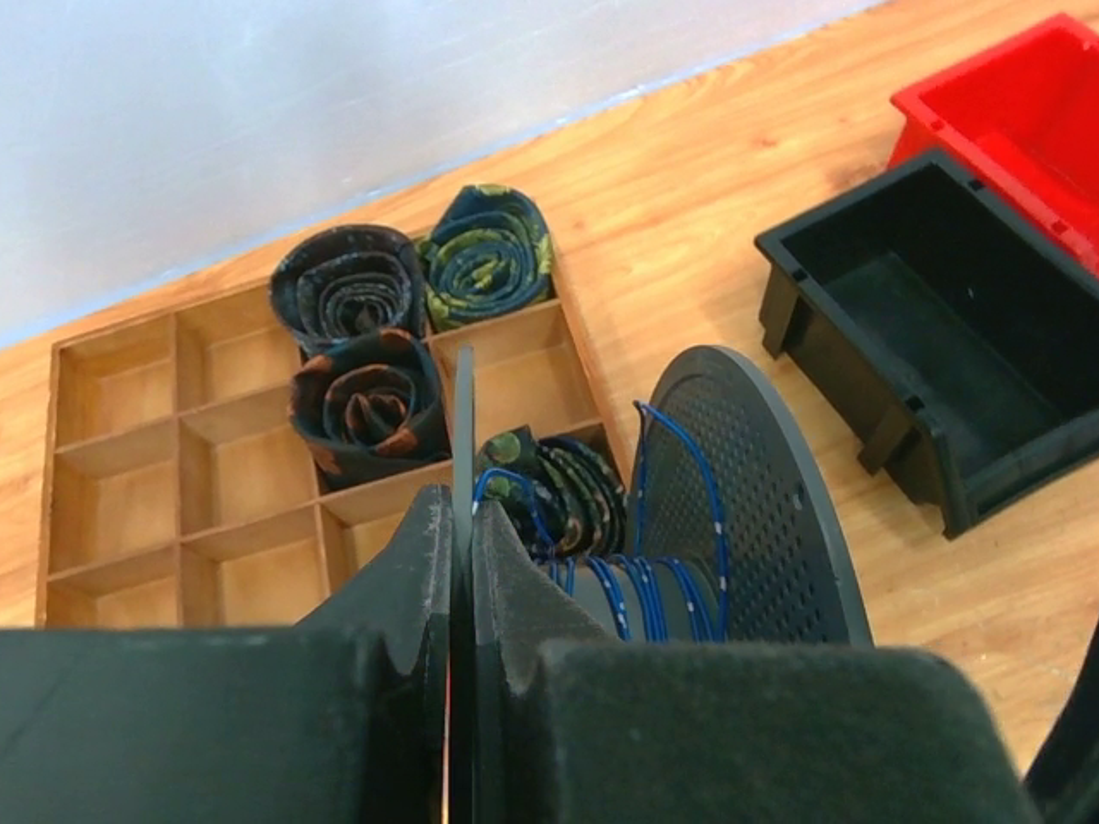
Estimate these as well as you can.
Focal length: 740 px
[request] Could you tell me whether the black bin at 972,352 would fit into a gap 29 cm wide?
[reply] yes
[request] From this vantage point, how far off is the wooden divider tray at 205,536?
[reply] I'd estimate 42.7 cm.
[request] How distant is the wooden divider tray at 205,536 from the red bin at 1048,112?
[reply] Estimated: 58.6 cm.
